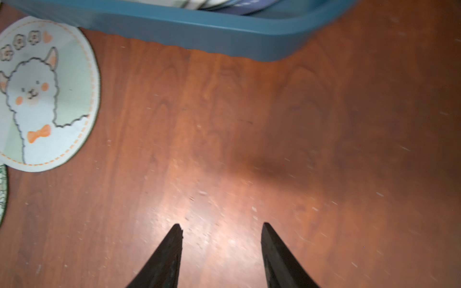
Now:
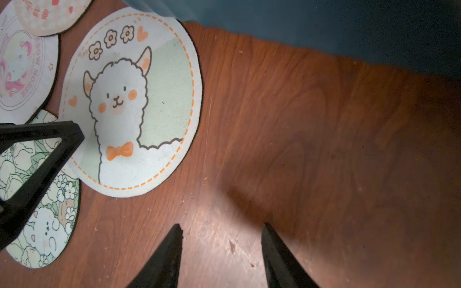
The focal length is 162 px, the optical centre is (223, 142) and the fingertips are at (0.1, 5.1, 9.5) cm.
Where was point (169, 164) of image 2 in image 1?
[81, 135]
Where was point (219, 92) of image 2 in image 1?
[112, 76]
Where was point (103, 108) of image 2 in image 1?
[20, 100]
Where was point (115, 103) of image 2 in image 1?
[31, 95]
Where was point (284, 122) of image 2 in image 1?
[154, 92]
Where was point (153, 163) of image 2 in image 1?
[68, 137]
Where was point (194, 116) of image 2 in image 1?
[95, 96]
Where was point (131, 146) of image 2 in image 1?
[49, 127]
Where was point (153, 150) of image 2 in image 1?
[67, 127]
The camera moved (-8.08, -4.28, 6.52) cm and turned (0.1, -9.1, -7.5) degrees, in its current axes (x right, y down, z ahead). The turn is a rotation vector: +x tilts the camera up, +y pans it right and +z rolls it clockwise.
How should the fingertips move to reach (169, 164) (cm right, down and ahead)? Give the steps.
Match in image 1: (81, 135)
Lens distortion: small
Without the rotation = (81, 135) rotated by (-0.1, 9.1, 7.5) degrees = (123, 121)
Shift in x = 123 - 169 = -46 px
Pixels from centre = 123 - 223 = -100 px
Depth = (focal length * move right - pixels from centre * move ahead) / shift = (162 * (-8.08) - (-100) * 6.52) / (-46) = (-1308.96 - (-652)) / (-46) = -656.96 / (-46) = 14.3 cm
Right of the camera = (x - centre x) * depth / focal length = (169 - 223) * 14.3 / 162 = -4.8 cm
Down from the camera = (y - centre y) * depth / focal length = (164 - 142) * 14.3 / 162 = 1.9 cm
Offset = (right, down, depth) - fingertips = (-4.8, 1.9, 14.3) - (0.1, 5.1, 9.5) = (-4.9, -3.2, 4.8) cm
Would closing now pinch that exact spot? no
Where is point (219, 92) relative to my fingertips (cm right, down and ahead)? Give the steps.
Match in image 1: (112, 76)
Lens distortion: small
Without the rotation = (112, 76) rotated by (-0.1, 9.1, 7.5) degrees = (155, 71)
Shift in x = 155 - 219 = -64 px
Pixels from centre = 155 - 223 = -68 px
Depth = (focal length * move right - pixels from centre * move ahead) / shift = (162 * (-8.08) - (-68) * 6.52) / (-64) = (-1308.96 - (-443.36)) / (-64) = -865.6 / (-64) = 13.5 cm
Right of the camera ≈ -0.3 cm
Down from the camera ≈ -3.9 cm
Offset = (right, down, depth) - fingertips = (-0.3, -3.9, 13.5) - (0.1, 5.1, 9.5) = (-0.4, -9.0, 4.0) cm
Would closing now pinch that exact spot? no
